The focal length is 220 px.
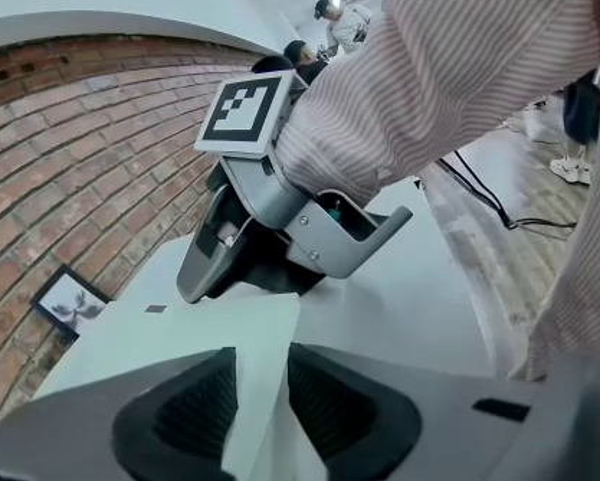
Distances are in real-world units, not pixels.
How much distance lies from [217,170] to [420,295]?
0.590 feet

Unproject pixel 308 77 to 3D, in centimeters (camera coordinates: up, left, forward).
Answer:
(102.0, -8.9, 117.9)

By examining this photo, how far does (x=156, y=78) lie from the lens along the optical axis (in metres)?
0.583

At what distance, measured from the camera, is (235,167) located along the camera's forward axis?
0.127 metres

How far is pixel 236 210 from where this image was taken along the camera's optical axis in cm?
14.8

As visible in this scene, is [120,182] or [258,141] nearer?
[258,141]

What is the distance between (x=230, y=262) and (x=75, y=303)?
40.5cm

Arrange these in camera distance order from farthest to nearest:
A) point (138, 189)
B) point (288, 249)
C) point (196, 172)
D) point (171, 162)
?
point (196, 172), point (171, 162), point (138, 189), point (288, 249)

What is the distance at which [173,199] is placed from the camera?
60.1cm

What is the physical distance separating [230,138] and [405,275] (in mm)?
178

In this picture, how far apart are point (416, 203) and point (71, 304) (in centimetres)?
59.4

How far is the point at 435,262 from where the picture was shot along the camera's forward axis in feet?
0.606

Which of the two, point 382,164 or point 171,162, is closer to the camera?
point 382,164

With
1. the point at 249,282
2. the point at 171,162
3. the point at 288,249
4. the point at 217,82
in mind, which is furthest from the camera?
the point at 217,82

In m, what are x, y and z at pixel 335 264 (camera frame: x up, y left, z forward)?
(-0.014, -0.022, 0.133)

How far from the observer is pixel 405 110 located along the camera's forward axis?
10.4cm

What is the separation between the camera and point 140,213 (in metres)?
0.485

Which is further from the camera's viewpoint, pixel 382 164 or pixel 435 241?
pixel 435 241

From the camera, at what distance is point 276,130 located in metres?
0.122

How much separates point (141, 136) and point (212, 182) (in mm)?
631

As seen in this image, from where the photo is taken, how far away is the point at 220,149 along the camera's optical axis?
0.422 ft

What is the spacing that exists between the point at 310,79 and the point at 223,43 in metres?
0.609

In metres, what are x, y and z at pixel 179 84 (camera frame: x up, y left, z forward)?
(0.667, 0.483, 0.698)
